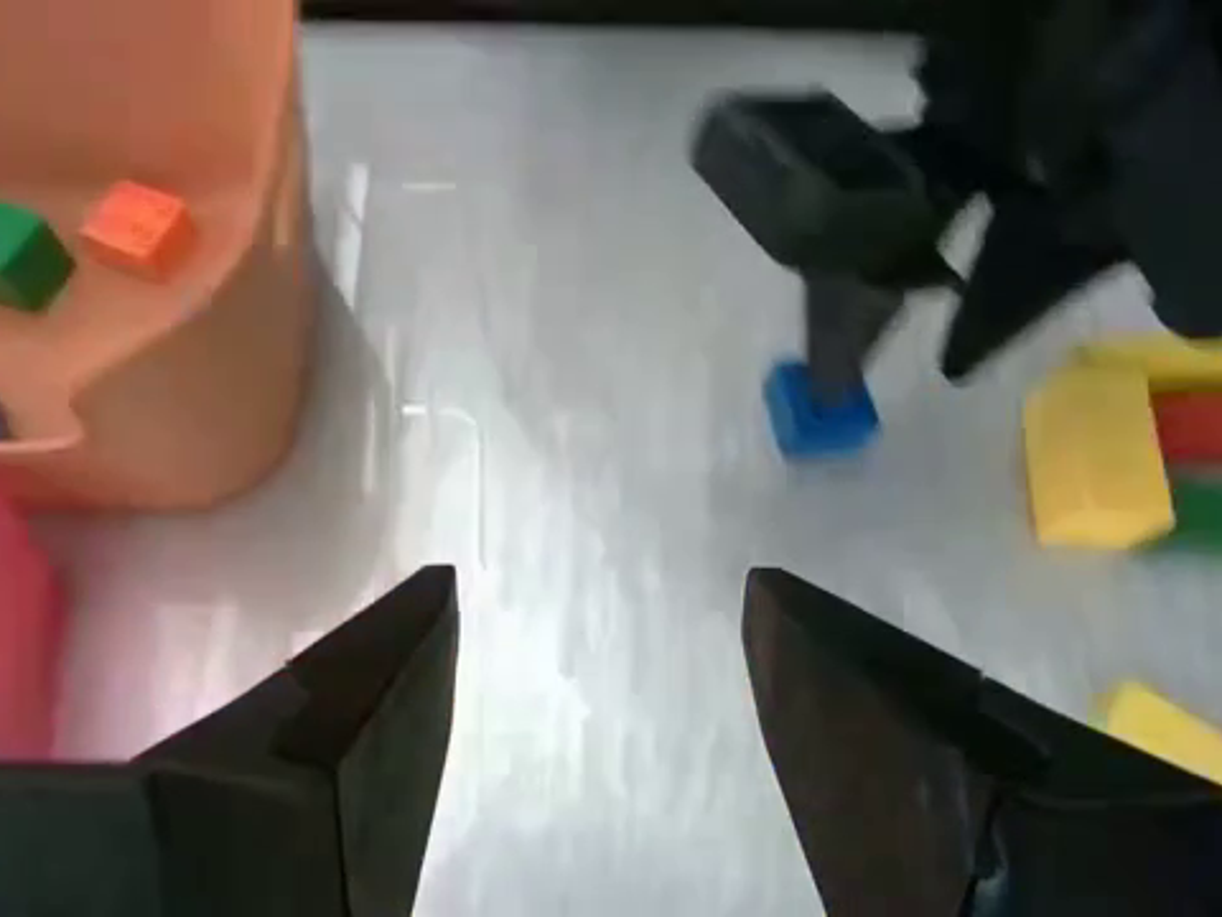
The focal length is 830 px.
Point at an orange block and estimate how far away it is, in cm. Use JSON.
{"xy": [136, 230], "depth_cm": 32.9}
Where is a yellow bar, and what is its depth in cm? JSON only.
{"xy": [1098, 485], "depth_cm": 28.0}
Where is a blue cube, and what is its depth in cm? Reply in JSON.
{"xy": [815, 429], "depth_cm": 29.8}
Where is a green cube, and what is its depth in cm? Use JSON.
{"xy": [6, 253], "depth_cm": 31.3}
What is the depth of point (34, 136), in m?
0.337
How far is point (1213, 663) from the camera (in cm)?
27.7
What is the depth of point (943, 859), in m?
0.063
